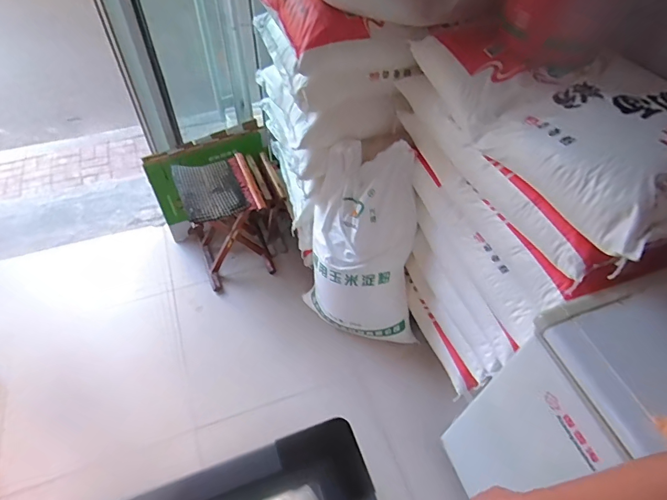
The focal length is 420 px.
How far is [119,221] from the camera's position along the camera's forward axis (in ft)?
7.277

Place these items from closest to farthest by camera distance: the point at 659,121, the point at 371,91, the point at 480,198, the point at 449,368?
the point at 659,121
the point at 480,198
the point at 371,91
the point at 449,368

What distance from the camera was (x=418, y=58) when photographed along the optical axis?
3.654 feet

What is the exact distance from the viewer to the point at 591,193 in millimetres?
751

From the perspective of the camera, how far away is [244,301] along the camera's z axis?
1.921m

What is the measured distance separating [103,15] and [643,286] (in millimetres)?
1820

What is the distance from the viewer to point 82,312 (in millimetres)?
1733

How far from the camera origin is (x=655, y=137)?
773 mm

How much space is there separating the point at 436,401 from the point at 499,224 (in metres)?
0.754

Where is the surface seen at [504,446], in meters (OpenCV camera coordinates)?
(0.442, 0.507, 1.088)

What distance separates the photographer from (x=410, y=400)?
1542 millimetres

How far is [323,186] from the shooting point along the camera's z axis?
1501mm

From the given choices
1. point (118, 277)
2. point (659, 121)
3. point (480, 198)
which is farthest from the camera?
point (118, 277)

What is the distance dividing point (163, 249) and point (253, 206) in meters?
0.616

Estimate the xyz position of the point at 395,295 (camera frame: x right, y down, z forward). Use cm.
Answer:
(22.8, 16.9, 155.6)

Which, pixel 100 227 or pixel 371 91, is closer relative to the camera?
pixel 371 91

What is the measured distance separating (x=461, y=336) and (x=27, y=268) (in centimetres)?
191.3

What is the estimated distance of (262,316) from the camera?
1934mm

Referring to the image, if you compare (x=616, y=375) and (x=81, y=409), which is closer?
(x=616, y=375)

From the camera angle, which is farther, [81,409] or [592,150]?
[81,409]

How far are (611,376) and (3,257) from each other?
2.529 meters

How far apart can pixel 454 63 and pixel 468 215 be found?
400 mm

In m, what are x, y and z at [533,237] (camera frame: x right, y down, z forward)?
(0.451, -0.029, 0.953)
